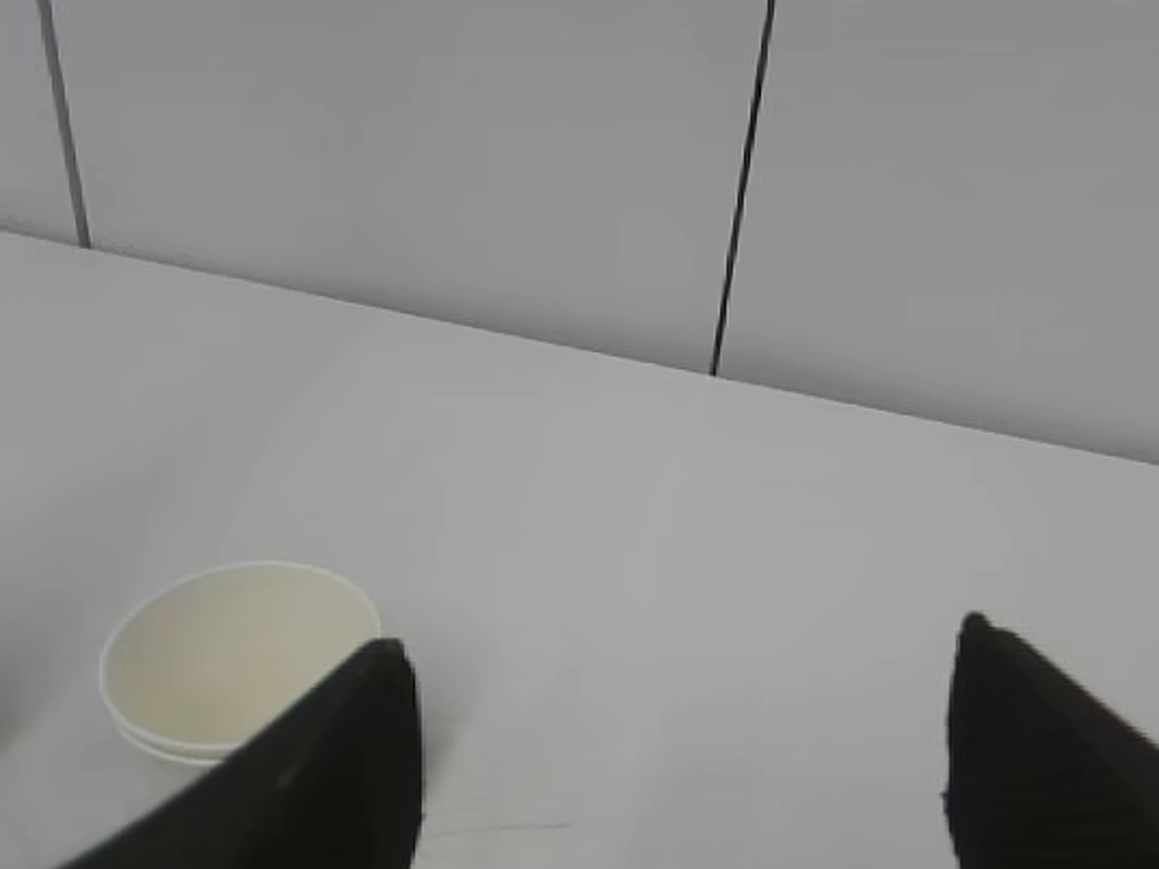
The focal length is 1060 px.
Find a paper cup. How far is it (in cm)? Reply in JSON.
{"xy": [223, 649], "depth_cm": 32.3}
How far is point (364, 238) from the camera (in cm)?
63.9
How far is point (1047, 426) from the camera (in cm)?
62.4
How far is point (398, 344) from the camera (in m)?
0.61
